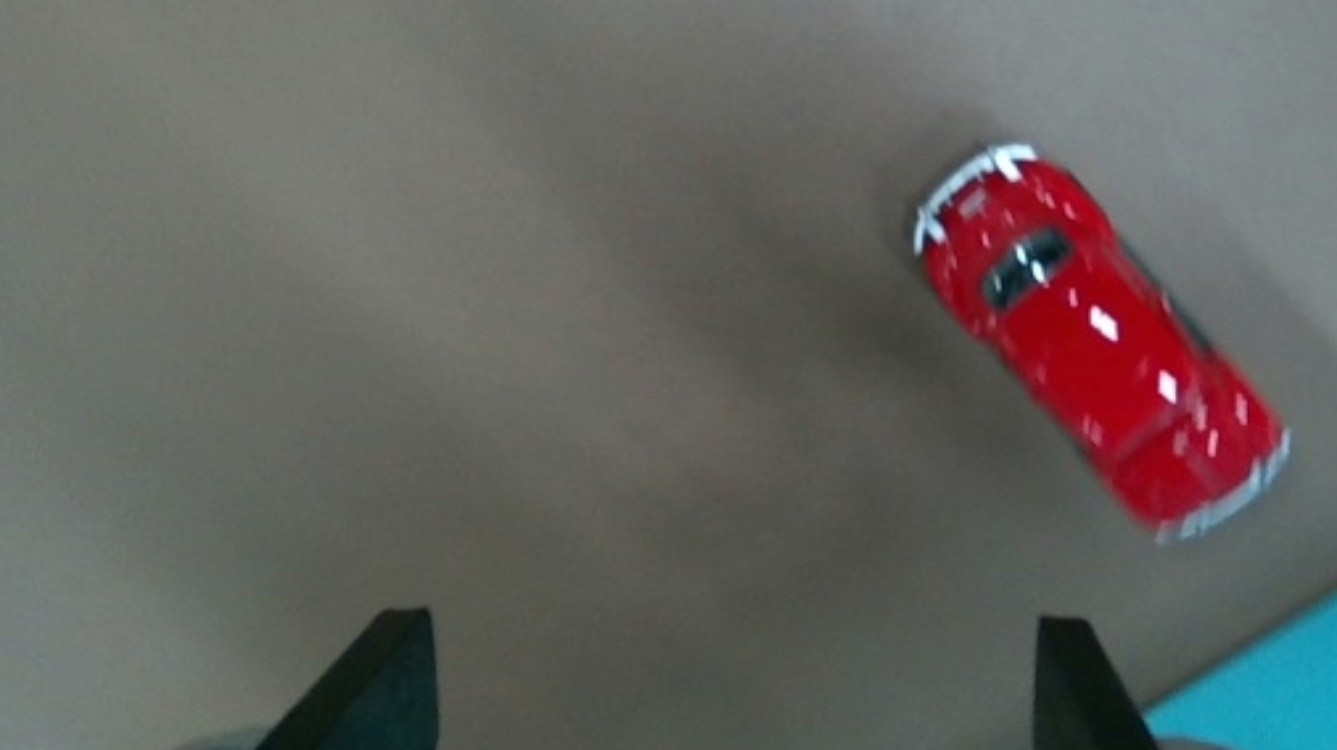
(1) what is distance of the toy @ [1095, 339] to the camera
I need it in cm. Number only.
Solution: 24
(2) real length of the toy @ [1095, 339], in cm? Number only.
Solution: 11
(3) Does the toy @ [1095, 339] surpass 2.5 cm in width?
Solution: yes
